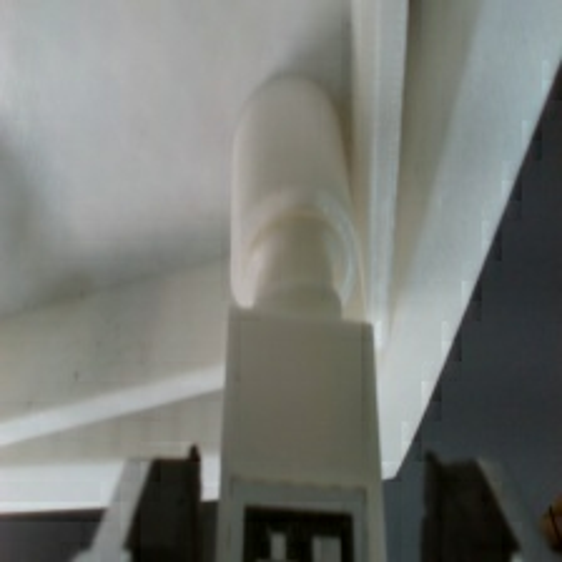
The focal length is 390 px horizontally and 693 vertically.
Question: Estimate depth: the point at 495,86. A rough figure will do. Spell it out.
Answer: Eight centimetres

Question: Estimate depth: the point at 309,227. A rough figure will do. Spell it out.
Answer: Nine centimetres

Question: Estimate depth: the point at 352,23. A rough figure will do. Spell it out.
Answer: Ten centimetres

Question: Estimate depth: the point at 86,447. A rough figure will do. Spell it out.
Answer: Fourteen centimetres

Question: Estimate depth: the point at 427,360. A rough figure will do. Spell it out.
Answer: Thirteen centimetres

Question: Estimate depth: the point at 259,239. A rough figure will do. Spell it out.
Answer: Nine centimetres

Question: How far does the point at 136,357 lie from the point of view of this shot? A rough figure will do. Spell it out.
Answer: Twelve centimetres

